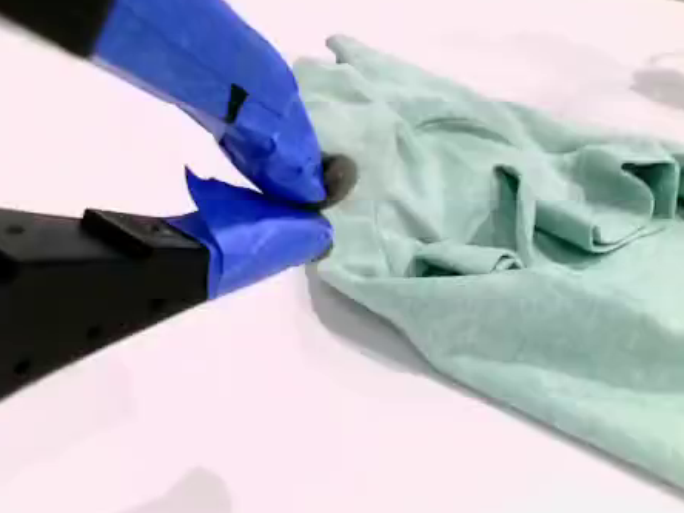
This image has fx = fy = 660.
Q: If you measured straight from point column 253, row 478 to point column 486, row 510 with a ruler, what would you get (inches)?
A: approx. 2.2in
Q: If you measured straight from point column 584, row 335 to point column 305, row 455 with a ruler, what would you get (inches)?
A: approx. 3.2in
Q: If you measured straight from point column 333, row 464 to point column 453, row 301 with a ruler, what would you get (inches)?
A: approx. 2.2in
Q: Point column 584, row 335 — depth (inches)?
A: approx. 7.0in
